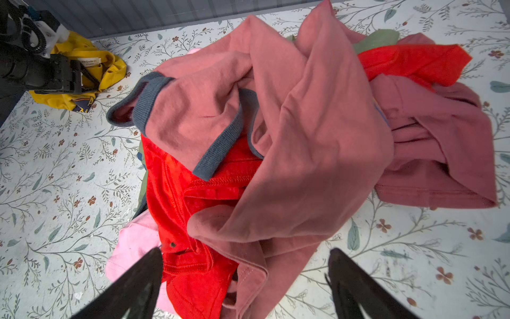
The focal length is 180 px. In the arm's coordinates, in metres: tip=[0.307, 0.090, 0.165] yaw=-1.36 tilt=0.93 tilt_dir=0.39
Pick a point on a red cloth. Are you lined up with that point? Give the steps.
Red cloth: pixel (197, 270)
Where the gripper would land if lowered straight down: (265, 253)
Error right in the picture ≈ -0.073 m
Error up in the picture ≈ -0.015 m
Picture right, in the arm's axes = (cos(yaw), sin(yaw)) = (cos(-1.36), sin(-1.36)) = (0.209, -0.978)
Picture up, in the arm's axes = (-sin(yaw), cos(yaw)) = (0.978, 0.209)
Move = error right × picture right + error up × picture up = -0.073 × (0.209, -0.978) + (-0.015) × (0.978, 0.209) = (-0.030, 0.068) m
Goal = tip + move = (0.307, 0.090) + (-0.030, 0.068) = (0.277, 0.158) m
Distance to move = √((-0.030)² + 0.068²) = 0.074 m
Lined up (within 0.02 m)? 0.074 ≥ 0.02, so no
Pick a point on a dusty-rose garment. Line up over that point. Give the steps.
Dusty-rose garment: pixel (323, 135)
Where the gripper would land if lowered straight down: (265, 253)
Error right in the picture ≈ 0.062 m
Error up in the picture ≈ 0.091 m
Picture right, in the arm's axes = (cos(yaw), sin(yaw)) = (cos(-1.36), sin(-1.36)) = (0.209, -0.978)
Picture up, in the arm's axes = (-sin(yaw), cos(yaw)) = (0.978, 0.209)
Move = error right × picture right + error up × picture up = 0.062 × (0.209, -0.978) + 0.091 × (0.978, 0.209) = (0.102, -0.042) m
Goal = tip + move = (0.307, 0.090) + (0.102, -0.042) = (0.409, 0.048) m
Distance to move = √(0.102² + (-0.042)²) = 0.110 m
Already lined up (within 0.02 m)? 0.110 ≥ 0.02, so no
